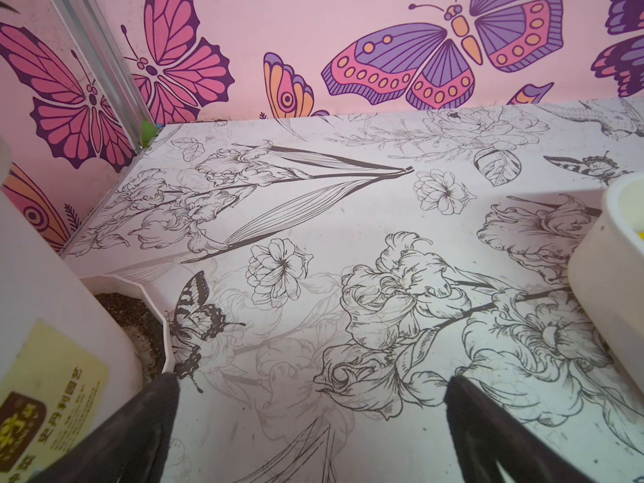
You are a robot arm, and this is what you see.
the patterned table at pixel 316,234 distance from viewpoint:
24.5 centimetres
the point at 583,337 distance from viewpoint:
17.9 centimetres
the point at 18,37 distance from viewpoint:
26.5 centimetres
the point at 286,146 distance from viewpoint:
34.1 centimetres
